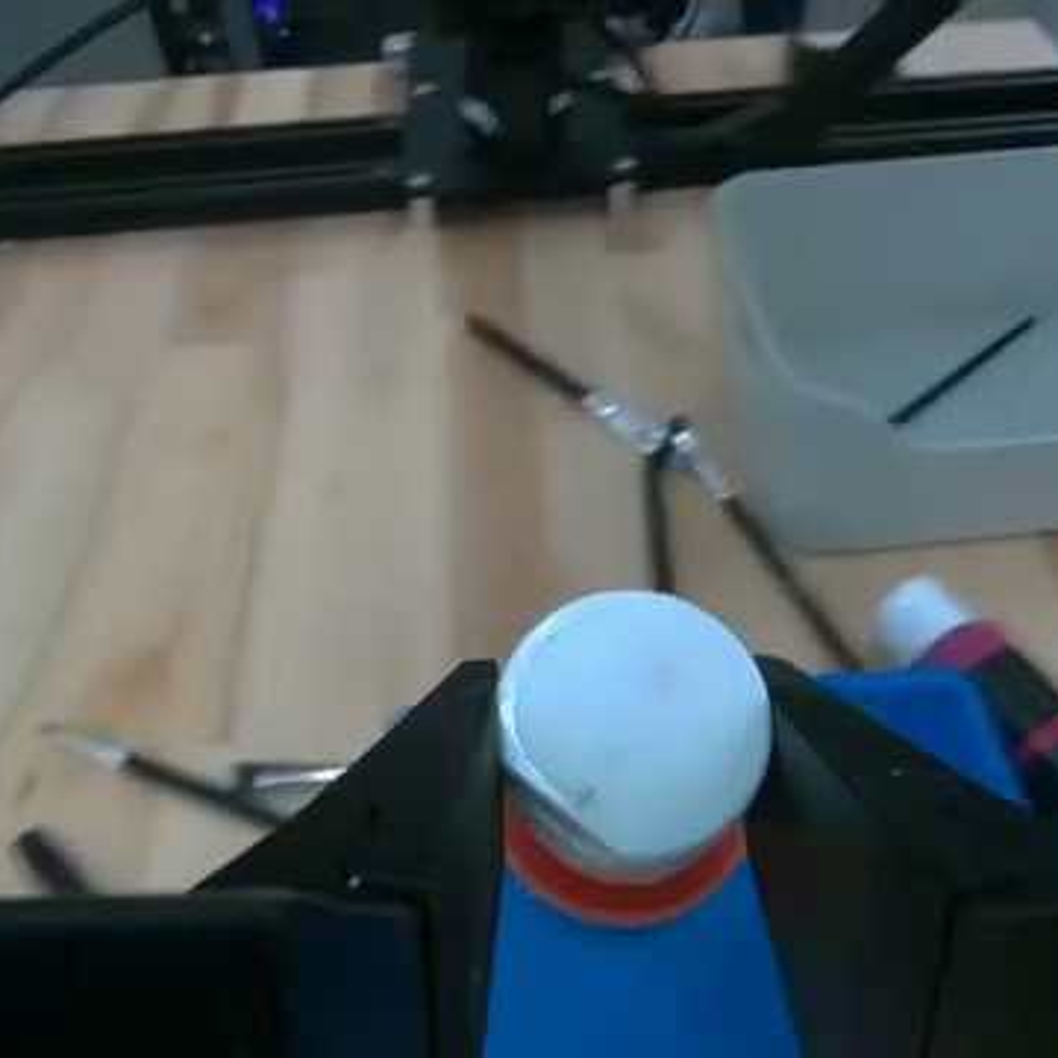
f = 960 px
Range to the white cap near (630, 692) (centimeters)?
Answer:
9.1 centimeters
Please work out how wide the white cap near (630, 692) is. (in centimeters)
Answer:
2.6 centimeters
